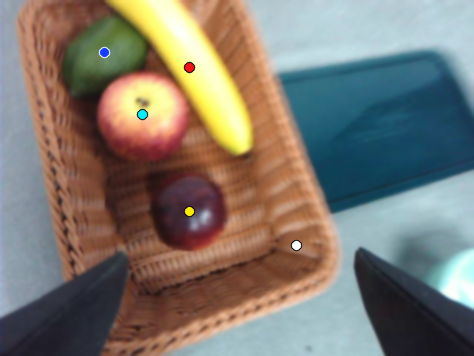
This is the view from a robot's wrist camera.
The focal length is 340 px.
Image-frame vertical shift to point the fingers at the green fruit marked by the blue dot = up
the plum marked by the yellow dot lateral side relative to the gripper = left
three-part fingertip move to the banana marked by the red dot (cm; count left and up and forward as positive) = +5, +6, +19
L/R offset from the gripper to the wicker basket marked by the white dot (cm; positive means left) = -5
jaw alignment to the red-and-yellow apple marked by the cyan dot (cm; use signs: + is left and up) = +7, +3
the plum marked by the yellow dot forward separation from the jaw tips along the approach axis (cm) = 11
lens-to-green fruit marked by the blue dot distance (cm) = 27
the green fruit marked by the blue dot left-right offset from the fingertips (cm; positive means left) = +11
